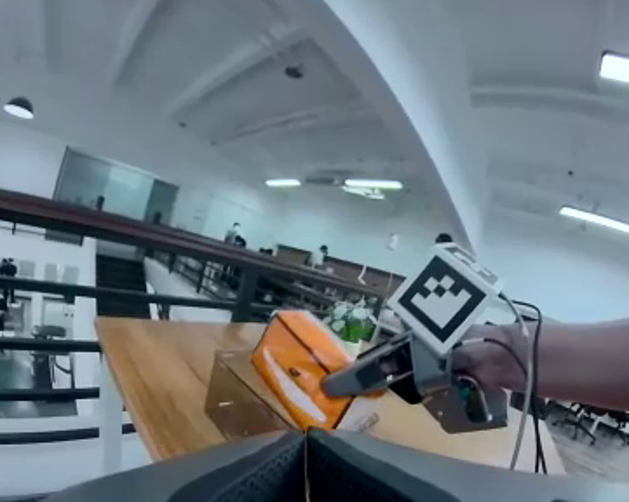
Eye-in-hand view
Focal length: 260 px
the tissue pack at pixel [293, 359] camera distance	1.0 feet
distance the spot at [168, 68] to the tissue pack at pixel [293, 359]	18.3 feet
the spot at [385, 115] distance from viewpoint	5.9 feet
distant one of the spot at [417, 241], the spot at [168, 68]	the spot at [417, 241]
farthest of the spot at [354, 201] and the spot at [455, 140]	the spot at [354, 201]
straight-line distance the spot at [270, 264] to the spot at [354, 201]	17.6 feet
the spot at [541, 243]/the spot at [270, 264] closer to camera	the spot at [270, 264]
